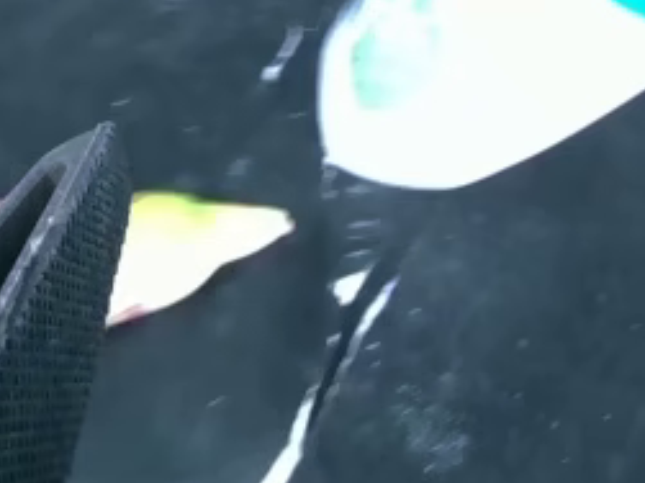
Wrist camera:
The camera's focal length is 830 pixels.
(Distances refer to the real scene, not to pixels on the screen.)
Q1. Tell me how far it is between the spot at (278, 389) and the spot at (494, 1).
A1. 0.120 m.

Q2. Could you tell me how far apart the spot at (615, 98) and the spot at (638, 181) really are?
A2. 0.126 m.

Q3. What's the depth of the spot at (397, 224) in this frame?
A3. 0.217 m.

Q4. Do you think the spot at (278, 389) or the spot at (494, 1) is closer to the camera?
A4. The spot at (494, 1).

